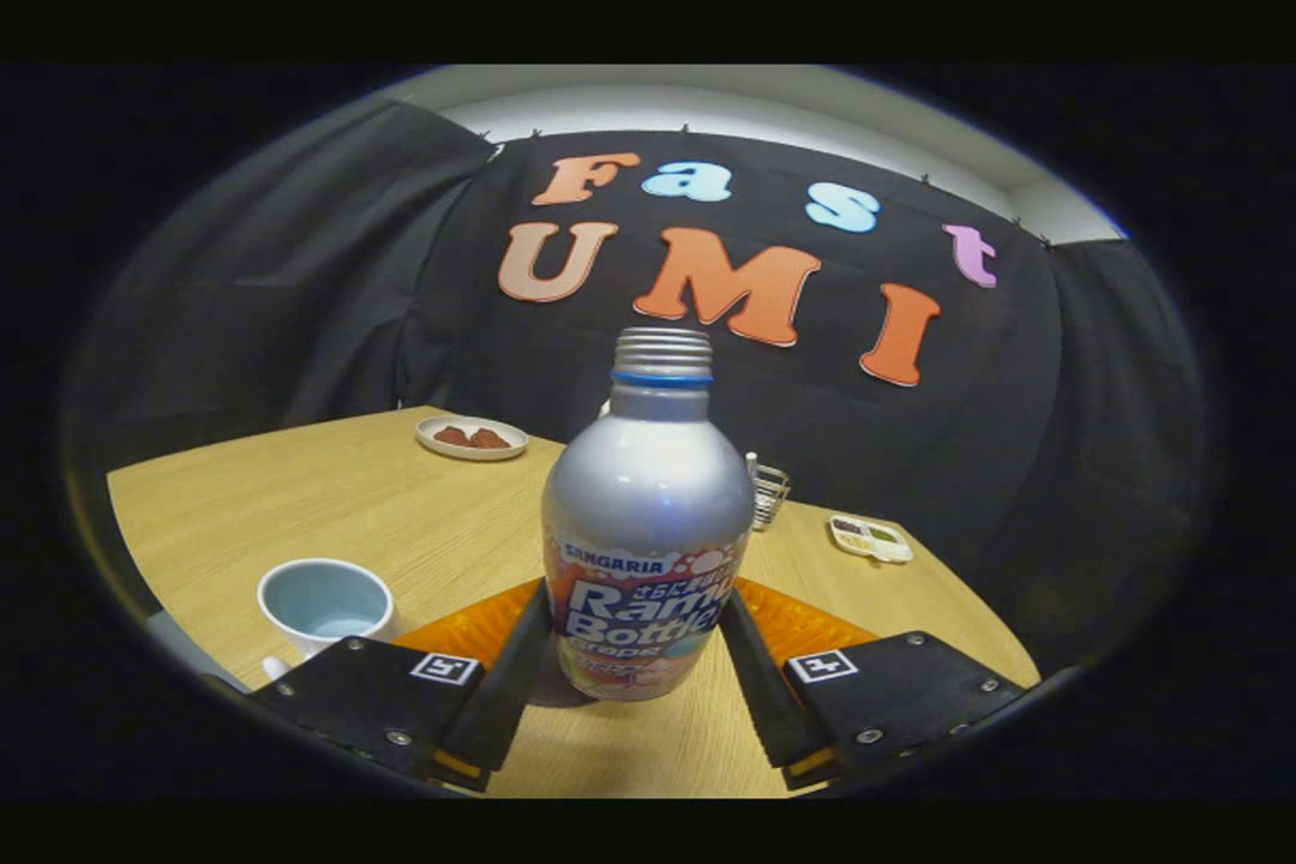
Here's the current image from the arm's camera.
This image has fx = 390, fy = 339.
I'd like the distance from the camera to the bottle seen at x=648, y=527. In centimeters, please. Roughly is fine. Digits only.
10
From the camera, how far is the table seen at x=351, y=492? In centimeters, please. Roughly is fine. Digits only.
38
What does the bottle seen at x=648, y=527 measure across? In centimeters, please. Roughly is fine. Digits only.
6
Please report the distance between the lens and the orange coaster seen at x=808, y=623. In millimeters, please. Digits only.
102
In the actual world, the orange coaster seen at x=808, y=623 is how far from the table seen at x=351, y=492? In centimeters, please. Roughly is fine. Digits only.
49
